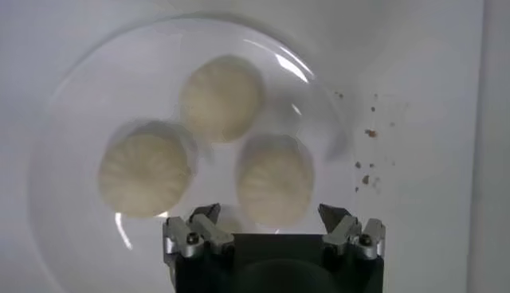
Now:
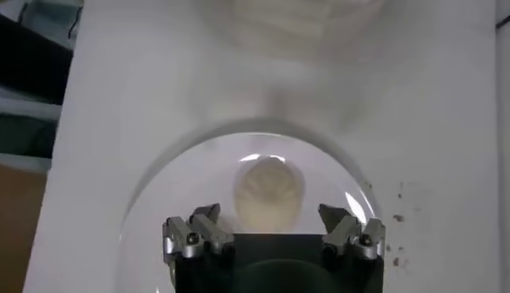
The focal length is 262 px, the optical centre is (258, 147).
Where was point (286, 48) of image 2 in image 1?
out of view
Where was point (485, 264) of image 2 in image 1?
[457, 184]
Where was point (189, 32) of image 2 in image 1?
out of view
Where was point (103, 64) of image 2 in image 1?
out of view
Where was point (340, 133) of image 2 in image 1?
[309, 36]
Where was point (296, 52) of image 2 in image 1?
out of view
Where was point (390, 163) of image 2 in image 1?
[364, 73]
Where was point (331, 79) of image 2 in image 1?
out of view
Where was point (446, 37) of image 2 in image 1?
out of view
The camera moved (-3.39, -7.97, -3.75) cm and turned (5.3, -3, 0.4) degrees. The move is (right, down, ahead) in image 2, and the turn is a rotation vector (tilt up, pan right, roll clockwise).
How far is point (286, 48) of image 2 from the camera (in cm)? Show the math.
Match in image 1: out of view, so can't triangulate
Depth ≈ 34.1 cm
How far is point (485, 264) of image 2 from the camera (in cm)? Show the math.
Match in image 1: (457, 184)
Lens distortion: small
Without the rotation = (457, 184) rotated by (-5.3, 3, -0.4) degrees = (484, 210)
Disparity in y = 210 - 264 = -54 px
Pixels from centre = 210 - 147 = 63 px
Depth = (focal length · move down - pixels from centre · move ahead) / disparity = (262 · (-7.97) - 63 · (-3.75)) / (-54) = (-2088.14 - (-236.25)) / (-54) = -1851.89 / (-54) = 34.3 cm
